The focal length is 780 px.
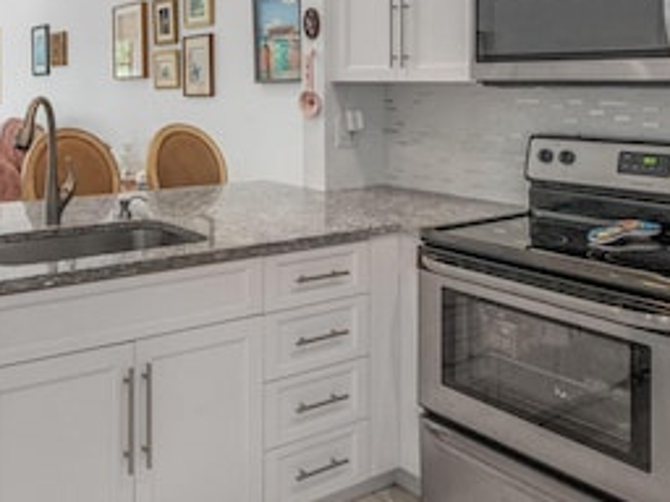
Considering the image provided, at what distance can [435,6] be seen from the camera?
2.69 m

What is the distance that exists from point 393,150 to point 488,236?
0.99 m

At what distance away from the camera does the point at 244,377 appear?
221cm

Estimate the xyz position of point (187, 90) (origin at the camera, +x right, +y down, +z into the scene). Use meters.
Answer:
(-0.89, -0.98, 4.63)

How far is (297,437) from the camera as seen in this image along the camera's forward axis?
94.6 inches

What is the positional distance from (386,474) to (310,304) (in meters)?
0.70

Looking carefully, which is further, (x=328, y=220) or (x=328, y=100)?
(x=328, y=100)

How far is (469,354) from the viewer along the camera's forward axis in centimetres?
243

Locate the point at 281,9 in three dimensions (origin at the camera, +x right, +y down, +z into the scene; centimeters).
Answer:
(-27, -126, 397)

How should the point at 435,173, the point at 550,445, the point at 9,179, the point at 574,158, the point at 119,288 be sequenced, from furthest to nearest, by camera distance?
the point at 9,179
the point at 435,173
the point at 574,158
the point at 550,445
the point at 119,288

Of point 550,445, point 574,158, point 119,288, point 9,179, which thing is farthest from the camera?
point 9,179

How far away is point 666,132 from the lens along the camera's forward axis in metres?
2.55

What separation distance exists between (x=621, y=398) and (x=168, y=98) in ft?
11.3

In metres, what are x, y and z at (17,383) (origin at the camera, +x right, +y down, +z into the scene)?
(-0.72, 0.30, 1.73)

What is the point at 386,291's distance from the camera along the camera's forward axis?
257cm

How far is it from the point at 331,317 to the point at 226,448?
19.1 inches

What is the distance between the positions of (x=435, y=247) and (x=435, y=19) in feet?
2.65

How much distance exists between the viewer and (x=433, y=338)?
2499mm

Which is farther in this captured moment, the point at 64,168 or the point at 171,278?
the point at 64,168

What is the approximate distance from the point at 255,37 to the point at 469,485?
8.41 ft

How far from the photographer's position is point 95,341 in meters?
1.85

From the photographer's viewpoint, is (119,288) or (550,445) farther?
(550,445)

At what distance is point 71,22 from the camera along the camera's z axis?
5750mm
